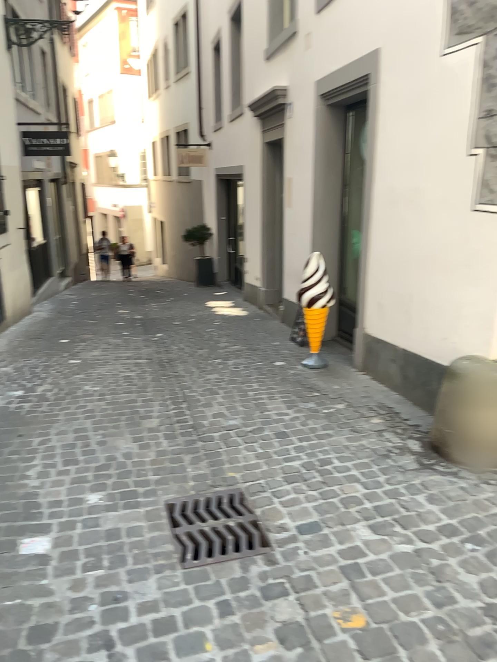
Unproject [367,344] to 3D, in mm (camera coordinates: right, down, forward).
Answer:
(916, 116, 4281)

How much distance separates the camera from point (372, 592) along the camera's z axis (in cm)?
190

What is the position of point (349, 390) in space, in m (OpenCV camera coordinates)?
(0.71, 0.44, 3.90)

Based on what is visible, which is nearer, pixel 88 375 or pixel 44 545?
pixel 44 545

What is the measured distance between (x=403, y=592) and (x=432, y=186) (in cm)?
222

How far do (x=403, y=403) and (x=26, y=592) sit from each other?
8.01ft

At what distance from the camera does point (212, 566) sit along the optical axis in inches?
82.8

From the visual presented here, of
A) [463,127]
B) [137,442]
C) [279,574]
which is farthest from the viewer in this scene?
[137,442]

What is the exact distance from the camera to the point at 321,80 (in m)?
4.88

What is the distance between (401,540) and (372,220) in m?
2.49

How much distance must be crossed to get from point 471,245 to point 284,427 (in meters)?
1.45

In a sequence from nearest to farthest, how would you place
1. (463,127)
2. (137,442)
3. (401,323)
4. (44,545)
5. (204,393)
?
(44,545) < (463,127) < (137,442) < (401,323) < (204,393)

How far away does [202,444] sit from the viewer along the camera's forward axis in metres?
3.12

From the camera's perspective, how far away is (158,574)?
2055mm

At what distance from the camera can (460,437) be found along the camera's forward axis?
263 centimetres

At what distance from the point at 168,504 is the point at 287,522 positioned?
0.57m

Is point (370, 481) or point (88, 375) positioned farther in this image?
point (88, 375)

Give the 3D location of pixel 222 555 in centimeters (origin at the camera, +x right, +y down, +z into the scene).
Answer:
(-11, 90, 218)

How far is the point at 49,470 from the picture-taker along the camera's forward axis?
283cm

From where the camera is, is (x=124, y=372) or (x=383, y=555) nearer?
(x=383, y=555)

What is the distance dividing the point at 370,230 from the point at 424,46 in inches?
50.7

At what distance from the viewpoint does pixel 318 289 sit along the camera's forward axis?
468cm

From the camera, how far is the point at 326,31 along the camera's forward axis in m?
4.80
